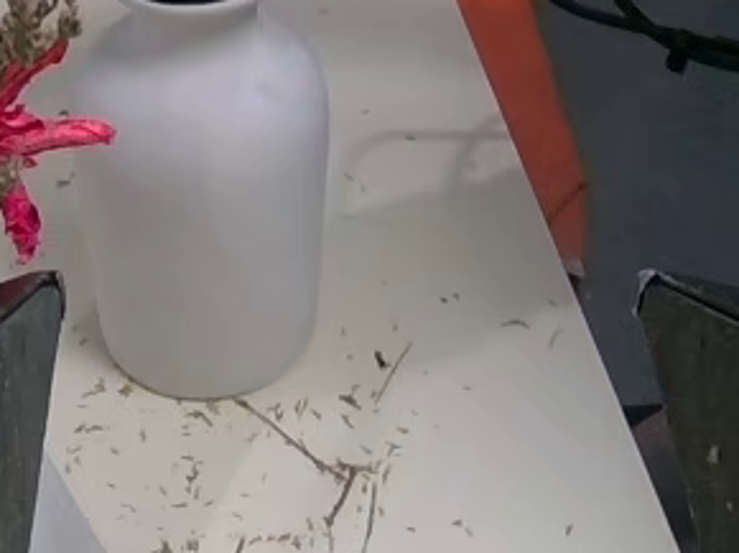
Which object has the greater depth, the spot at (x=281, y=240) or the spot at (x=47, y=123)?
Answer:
spot at (x=281, y=240)
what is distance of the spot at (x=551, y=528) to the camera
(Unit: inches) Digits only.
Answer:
12.1
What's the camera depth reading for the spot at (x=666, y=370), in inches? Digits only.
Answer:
4.1
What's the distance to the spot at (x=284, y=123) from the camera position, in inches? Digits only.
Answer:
10.3
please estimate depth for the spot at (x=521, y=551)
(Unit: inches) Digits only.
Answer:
11.8
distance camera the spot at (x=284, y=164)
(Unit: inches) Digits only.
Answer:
10.5
